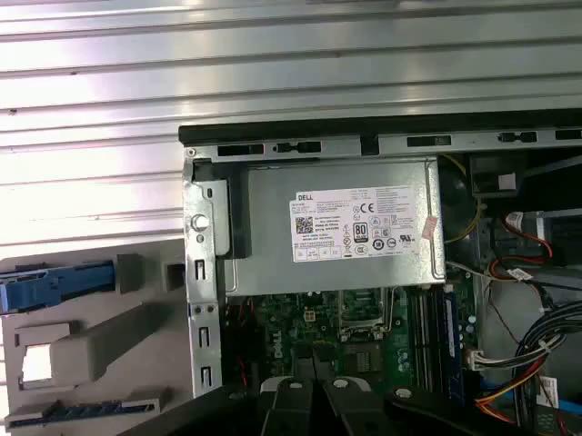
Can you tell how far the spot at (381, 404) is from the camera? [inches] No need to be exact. 4in
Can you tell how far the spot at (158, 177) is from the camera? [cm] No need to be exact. 38cm
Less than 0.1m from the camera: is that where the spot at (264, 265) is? no
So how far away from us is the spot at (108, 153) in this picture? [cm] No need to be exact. 38cm
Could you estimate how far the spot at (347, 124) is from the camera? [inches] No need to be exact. 8in
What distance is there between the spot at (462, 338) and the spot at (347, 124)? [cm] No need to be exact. 26cm
